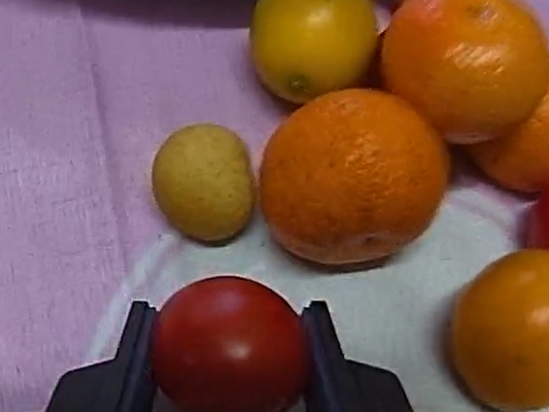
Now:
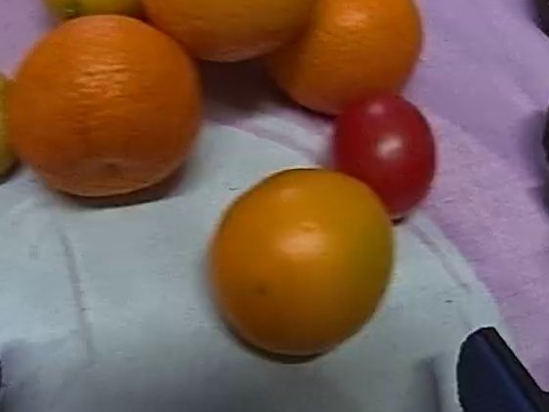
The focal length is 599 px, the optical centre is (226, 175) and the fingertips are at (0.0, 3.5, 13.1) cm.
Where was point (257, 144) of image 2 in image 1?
[460, 216]
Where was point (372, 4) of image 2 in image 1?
out of view
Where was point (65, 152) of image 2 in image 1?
[340, 226]
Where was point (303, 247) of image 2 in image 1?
out of view
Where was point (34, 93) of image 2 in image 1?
[319, 169]
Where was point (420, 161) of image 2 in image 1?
out of view
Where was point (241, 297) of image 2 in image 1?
[494, 366]
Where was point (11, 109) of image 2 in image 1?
[271, 178]
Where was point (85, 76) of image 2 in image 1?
[373, 155]
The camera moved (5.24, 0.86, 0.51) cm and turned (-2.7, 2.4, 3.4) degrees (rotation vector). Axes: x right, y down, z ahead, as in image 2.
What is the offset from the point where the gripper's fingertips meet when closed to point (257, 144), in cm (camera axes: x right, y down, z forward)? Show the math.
In image 1: (460, 216)
Lens distortion: too large to triangulate
Estimated depth ≈ 16.0 cm
Right of the camera = (x − centre x) × depth / focal length = (257 − 226) × 16.0 / 599 = 0.8 cm
Down from the camera = (y − centre y) × depth / focal length = (144 − 175) × 16.0 / 599 = -0.8 cm
Offset = (right, down, depth) − fingertips = (0.8, -0.8, 16.0) − (0.0, 3.5, 13.1) = (0.8, -4.3, 2.9) cm
Between the fingers? no
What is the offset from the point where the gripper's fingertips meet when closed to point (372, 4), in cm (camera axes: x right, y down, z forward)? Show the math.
In image 1: out of view, so can't triangulate
Estimated depth ≈ 14.7 cm
Right of the camera ≈ 3.8 cm
Down from the camera ≈ -4.4 cm
Offset = (right, down, depth) − fingertips = (3.8, -4.4, 14.7) − (0.0, 3.5, 13.1) = (3.8, -7.9, 1.6) cm
Between the fingers? no
